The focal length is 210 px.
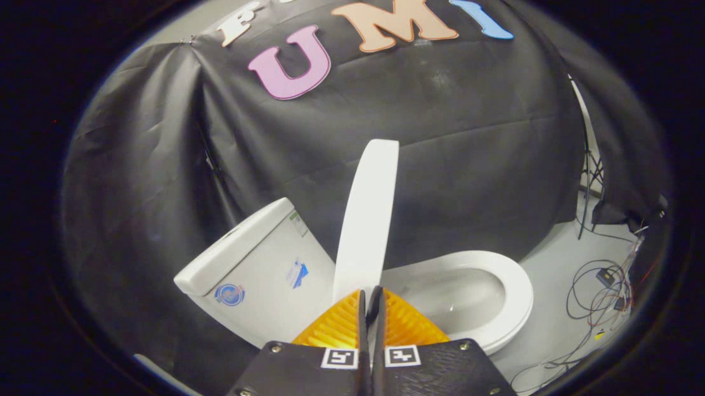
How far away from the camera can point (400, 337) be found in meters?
0.07

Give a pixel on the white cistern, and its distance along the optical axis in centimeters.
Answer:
(257, 274), 30.8 centimeters

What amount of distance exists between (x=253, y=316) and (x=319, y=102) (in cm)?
69.6

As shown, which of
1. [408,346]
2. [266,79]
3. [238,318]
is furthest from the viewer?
[266,79]

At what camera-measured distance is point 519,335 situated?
1.240 feet

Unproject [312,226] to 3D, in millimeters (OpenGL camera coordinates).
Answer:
(-164, -130, -824)

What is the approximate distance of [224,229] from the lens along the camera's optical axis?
0.61 meters

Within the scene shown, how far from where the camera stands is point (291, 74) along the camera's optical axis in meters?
0.60

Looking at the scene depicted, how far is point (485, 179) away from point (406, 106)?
381 millimetres

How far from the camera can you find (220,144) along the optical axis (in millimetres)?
644

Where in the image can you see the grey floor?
(556,344)

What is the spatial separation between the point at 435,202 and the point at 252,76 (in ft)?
2.98

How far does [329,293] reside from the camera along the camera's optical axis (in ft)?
1.46

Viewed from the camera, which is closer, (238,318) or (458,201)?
(238,318)

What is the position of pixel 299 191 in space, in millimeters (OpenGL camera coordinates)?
(-201, 32, -773)

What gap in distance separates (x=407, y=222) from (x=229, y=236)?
583 millimetres

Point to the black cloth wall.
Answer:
(454, 154)

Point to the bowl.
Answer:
(460, 296)

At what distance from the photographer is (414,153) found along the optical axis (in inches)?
24.82

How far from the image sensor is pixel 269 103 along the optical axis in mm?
662

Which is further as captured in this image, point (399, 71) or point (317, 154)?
point (317, 154)

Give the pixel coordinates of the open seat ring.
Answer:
(518, 293)
